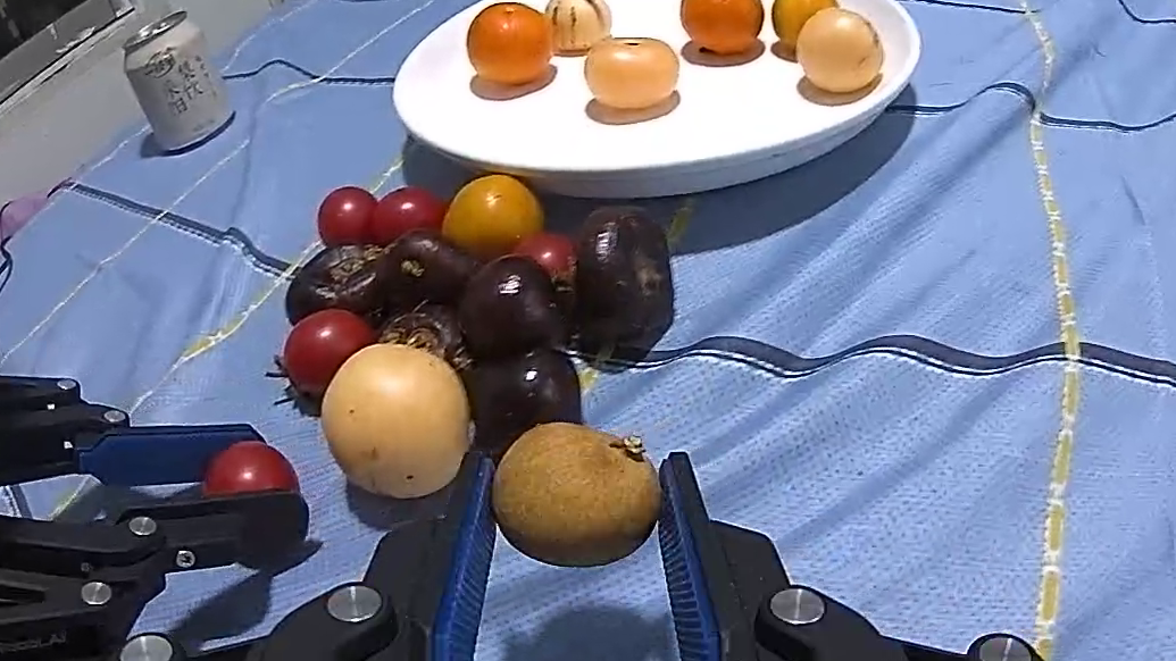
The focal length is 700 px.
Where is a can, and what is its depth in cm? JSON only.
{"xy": [185, 99], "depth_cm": 42.2}
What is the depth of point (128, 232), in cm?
36.9
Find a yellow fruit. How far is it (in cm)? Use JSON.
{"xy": [494, 212], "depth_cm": 24.2}
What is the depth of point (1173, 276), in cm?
18.3
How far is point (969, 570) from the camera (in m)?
0.140
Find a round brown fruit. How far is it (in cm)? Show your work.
Position in the image: (633, 74)
Edges: (584, 73), (678, 73)
Size in the image = 678 - 584 = 94 px
Physical size: about 4.3 cm
Distance = focal length * physical size / size in the image = 700 * 4.3 / 94 = 32.0 cm
